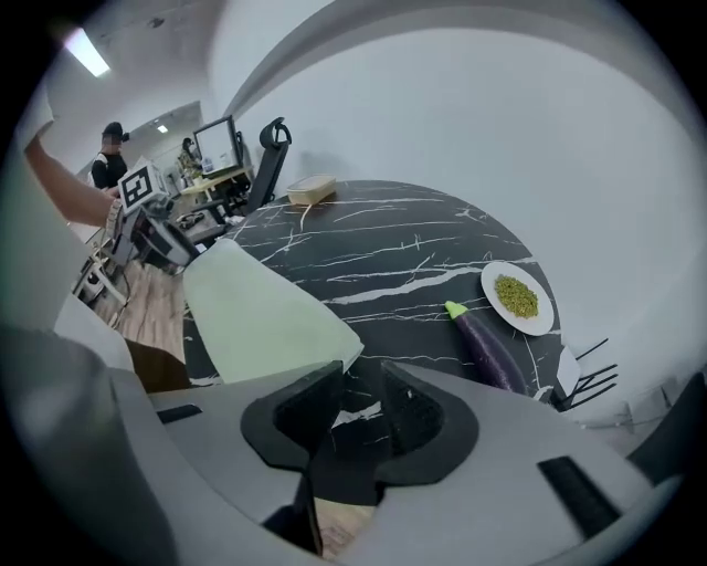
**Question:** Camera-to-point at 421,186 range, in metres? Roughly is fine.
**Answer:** 0.57

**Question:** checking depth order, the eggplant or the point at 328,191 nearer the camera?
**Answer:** eggplant

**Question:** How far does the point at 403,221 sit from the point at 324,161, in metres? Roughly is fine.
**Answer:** 0.88

